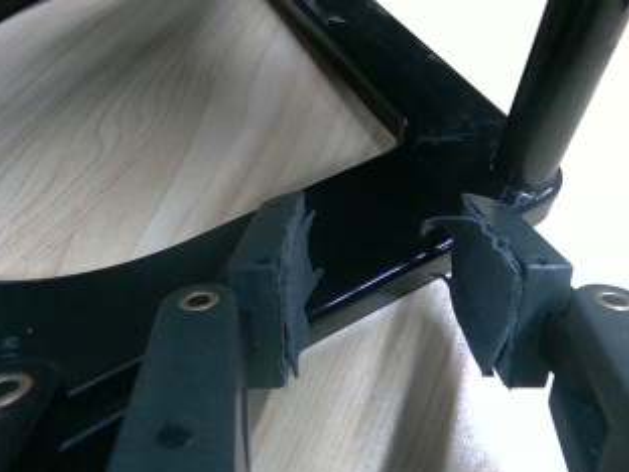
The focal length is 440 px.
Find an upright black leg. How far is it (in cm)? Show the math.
Pixel: (551, 91)
Endpoints: (524, 69), (589, 100)
Apparent size = sqrt((589 - 524)**2 + (100 - 69)**2) = 72 px
Actual size ~ 1.5 cm
Depth = focal length * actual size / apparent size = 440 * 1.5 / 72 = 9.2 cm
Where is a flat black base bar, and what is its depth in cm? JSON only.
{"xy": [369, 251], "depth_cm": 10.2}
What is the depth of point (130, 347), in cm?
9.0
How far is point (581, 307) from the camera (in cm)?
7.0
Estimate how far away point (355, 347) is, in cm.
11.3
